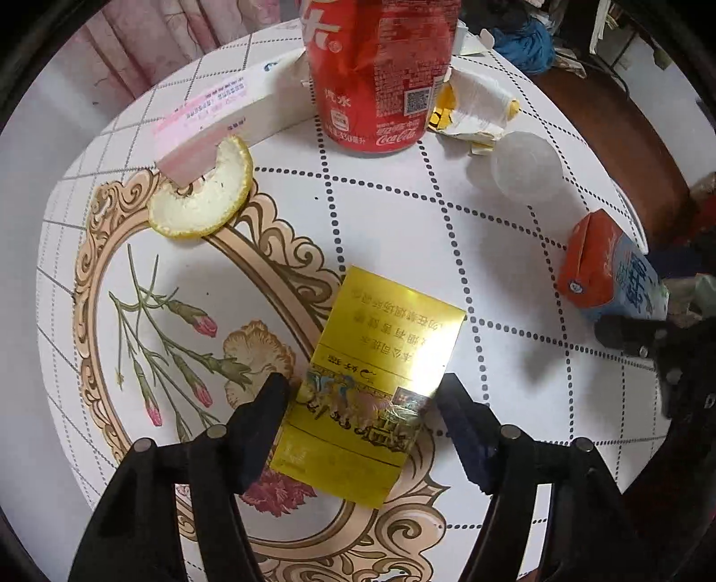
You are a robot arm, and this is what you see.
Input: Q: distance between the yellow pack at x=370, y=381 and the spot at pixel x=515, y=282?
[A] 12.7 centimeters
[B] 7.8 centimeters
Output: [B]
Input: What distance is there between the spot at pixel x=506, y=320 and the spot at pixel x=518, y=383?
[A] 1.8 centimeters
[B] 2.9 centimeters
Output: [B]
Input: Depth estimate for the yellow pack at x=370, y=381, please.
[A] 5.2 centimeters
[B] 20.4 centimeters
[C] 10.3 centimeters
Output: [C]
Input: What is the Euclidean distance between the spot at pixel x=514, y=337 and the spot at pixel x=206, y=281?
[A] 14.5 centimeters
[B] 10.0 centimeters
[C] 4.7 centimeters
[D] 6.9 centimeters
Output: [A]
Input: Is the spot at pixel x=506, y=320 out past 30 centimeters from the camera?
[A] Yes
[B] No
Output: [B]
